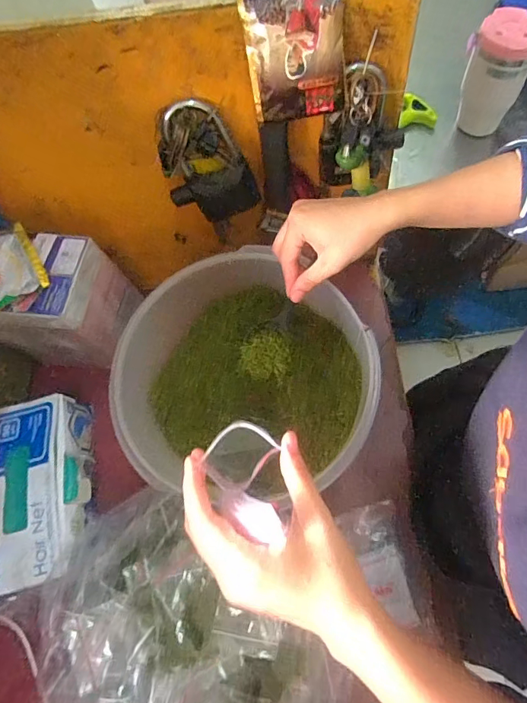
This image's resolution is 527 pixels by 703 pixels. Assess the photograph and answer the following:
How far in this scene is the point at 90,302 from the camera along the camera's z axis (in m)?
0.527

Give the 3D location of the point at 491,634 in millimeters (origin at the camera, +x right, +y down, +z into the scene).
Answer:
(259, 308, 505)

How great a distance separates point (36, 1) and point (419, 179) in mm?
650

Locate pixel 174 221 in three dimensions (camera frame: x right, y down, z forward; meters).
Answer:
(-0.116, -0.183, 0.588)

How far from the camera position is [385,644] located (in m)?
0.274

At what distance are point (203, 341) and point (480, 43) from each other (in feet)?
1.892

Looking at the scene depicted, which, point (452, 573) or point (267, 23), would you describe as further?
point (452, 573)

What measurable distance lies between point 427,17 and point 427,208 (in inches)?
33.83

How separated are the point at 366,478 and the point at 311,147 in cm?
42.0

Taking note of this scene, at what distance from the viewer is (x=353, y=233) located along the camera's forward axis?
1.179 ft

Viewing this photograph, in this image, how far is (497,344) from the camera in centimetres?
138.2

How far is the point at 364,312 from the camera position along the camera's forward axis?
65.0 cm

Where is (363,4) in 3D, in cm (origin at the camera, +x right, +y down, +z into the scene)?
(8.4, -28.8, 31.7)

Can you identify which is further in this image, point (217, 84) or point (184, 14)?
point (217, 84)

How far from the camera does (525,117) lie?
0.817m

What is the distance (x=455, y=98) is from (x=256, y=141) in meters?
0.834

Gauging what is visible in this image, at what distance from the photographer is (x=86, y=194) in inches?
20.63

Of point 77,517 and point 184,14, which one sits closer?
point 184,14

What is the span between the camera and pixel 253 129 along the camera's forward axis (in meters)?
0.433

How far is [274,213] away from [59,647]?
506 mm

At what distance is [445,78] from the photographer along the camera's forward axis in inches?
37.71

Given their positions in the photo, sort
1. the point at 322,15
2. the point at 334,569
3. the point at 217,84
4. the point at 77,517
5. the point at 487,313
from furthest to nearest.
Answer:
the point at 487,313, the point at 77,517, the point at 217,84, the point at 322,15, the point at 334,569

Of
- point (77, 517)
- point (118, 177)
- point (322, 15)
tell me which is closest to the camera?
point (322, 15)
